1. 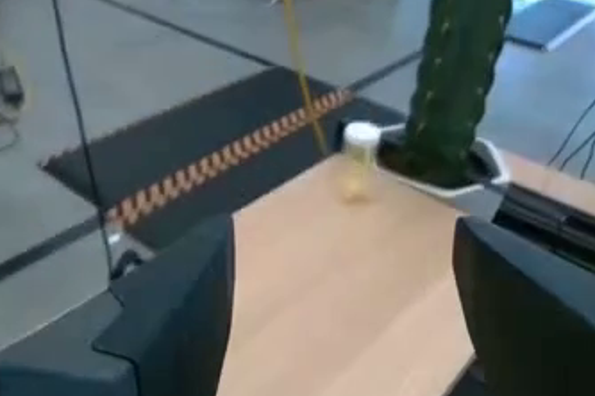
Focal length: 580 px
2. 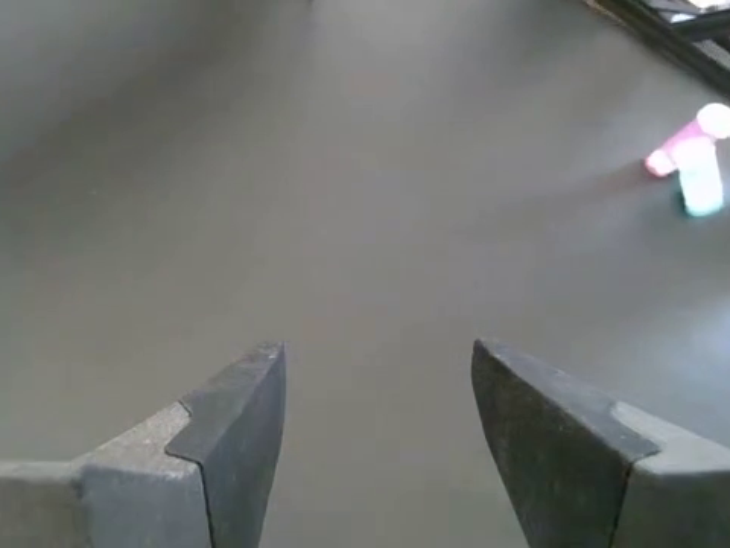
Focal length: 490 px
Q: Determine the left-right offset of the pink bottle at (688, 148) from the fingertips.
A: Right by 10.9 inches.
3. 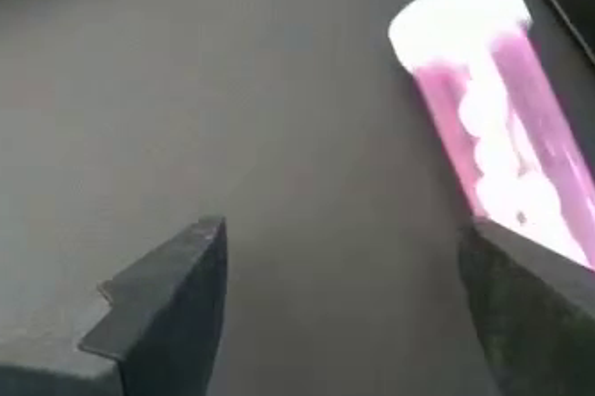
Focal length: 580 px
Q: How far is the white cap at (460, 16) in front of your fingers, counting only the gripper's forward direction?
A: 1.0 inches.
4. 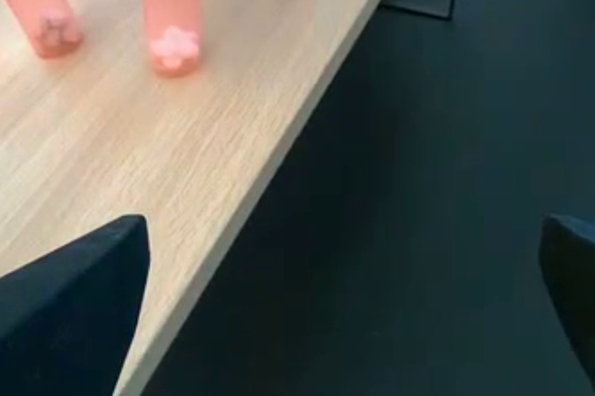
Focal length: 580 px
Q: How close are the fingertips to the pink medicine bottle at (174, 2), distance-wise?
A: 5.7 inches.
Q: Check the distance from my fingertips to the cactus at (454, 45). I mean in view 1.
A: 16.5 inches.
